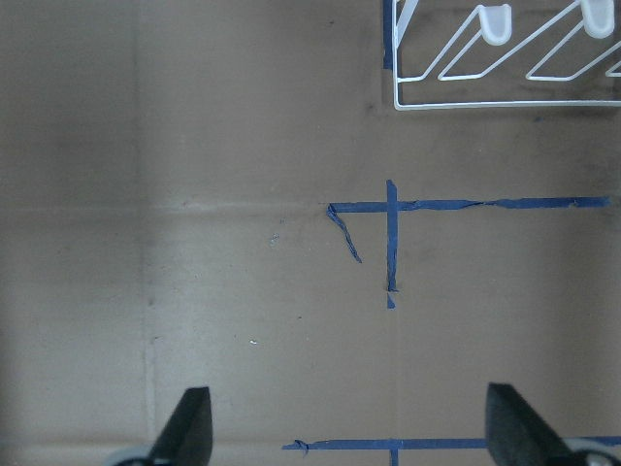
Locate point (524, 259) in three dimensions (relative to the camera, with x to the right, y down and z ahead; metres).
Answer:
(0.210, 0.026, 0.448)

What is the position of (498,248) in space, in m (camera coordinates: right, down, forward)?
(0.184, 0.015, 0.448)

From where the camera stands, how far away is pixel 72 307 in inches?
18.07

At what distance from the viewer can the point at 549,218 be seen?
446 mm

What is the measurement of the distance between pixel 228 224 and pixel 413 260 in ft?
0.619

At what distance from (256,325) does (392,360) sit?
0.141 meters

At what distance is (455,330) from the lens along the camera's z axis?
1.480ft

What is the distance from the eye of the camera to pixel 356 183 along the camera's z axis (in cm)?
44.9

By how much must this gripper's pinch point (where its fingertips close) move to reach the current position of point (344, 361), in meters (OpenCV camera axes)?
(0.021, 0.072, 0.295)

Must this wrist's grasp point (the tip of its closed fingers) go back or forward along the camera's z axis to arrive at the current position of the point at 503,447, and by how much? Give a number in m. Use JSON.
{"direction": "back", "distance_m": 0.028}

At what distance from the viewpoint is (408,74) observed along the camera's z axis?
445mm

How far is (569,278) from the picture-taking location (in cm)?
44.7

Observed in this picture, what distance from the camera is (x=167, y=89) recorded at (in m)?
0.450

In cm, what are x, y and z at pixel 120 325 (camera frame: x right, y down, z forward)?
(-19.5, 9.4, 45.8)

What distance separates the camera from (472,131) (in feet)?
1.460

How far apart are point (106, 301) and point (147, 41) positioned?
0.265 meters

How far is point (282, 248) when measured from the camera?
453 millimetres

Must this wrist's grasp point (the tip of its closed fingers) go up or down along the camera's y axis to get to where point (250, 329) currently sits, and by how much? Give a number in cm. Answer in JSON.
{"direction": "down", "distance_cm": 4.0}

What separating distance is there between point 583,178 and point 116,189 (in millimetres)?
464

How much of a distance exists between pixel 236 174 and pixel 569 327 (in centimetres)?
36.5

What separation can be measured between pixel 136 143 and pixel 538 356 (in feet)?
1.492

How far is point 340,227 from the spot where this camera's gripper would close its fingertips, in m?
0.298
